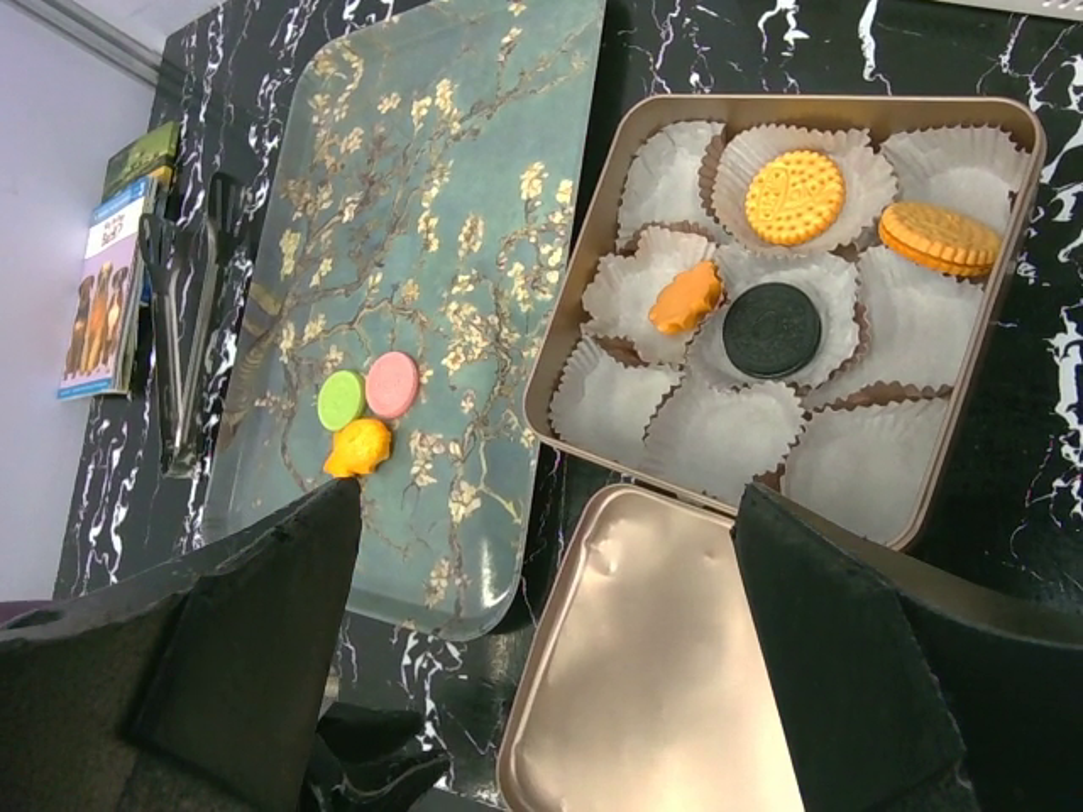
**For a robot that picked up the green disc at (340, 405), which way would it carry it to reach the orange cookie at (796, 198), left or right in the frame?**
Right.

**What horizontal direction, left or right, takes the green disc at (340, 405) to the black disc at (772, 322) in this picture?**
Right.

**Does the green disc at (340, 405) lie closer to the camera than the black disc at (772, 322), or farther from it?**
Farther.

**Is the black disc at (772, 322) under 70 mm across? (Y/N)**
Y.

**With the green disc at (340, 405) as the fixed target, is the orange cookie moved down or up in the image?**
Down.

